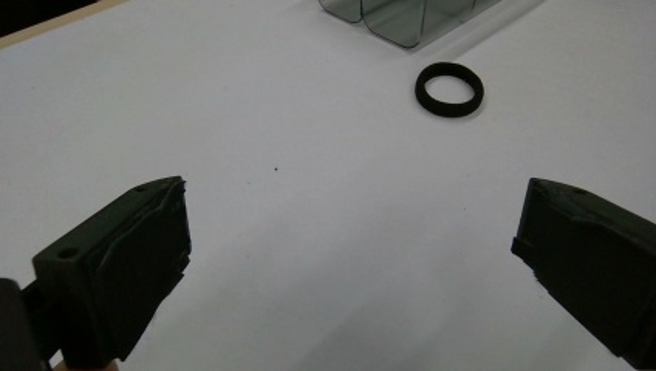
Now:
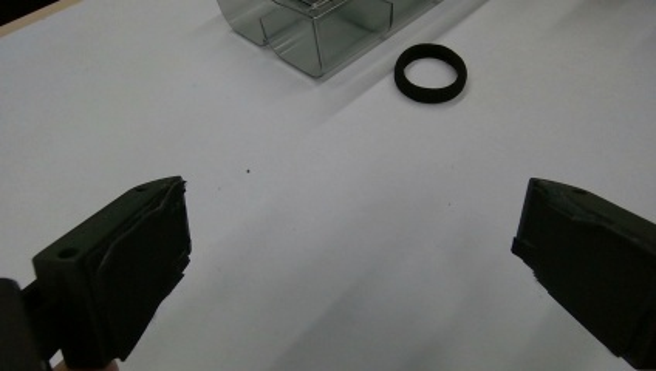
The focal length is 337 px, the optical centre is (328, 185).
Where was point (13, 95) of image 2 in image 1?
[54, 87]
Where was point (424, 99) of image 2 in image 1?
[444, 113]
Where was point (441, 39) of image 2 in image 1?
[460, 59]
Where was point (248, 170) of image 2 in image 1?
[276, 168]
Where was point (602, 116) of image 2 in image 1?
[610, 138]
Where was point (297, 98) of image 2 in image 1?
[323, 105]
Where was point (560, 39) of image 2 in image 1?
[572, 65]
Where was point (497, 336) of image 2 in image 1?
[506, 331]
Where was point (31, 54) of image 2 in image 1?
[72, 51]
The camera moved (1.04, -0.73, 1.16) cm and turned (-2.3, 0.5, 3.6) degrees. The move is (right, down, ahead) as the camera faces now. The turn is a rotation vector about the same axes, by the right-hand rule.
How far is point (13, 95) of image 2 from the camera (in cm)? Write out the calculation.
Same point in image 1: (54, 87)
Lens distortion: small
Corrected for the turn = (54, 87) rotated by (2.3, -0.5, -3.6) degrees = (40, 89)
Disparity in x = 40 - 13 = 27 px
Pixels from centre = 40 - 328 = -288 px
Depth = (focal length × move right - pixels from centre × move ahead) / disparity = (337 × 1.04 - (-288) × 1.16) / 27 = (350.48 - (-334.08)) / 27 = 684.56 / 27 = 25.4 cm
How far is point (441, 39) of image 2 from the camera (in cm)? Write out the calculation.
Same point in image 1: (460, 59)
Lens distortion: small
Corrected for the turn = (460, 59) rotated by (2.3, -0.5, -3.6) degrees = (450, 36)
Disparity in x = 450 - 441 = 9 px, too small to triangulate
Depth ≈ 22.4 cm
